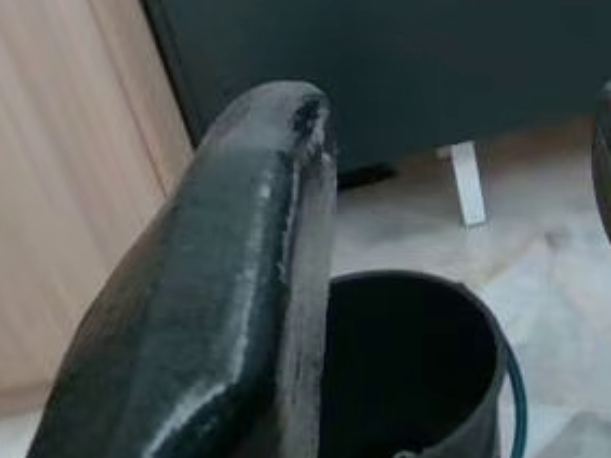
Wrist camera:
the depth at the spot at column 130, row 169? (in centimeters)

Around 106.0 cm

Range to the spot at column 562, row 297? (in centimeters)

Around 121.0 cm

Would the spot at column 50, row 271 be more than 70 cm from the camera in this shot? Yes or no?

Yes

Please give distance of the spot at column 20, row 104 from the spot at column 581, row 411. (in centimeters)

Around 75.0 cm

How much distance separates the camera from the spot at column 20, row 104? (in centimeters)

Around 101.7 cm

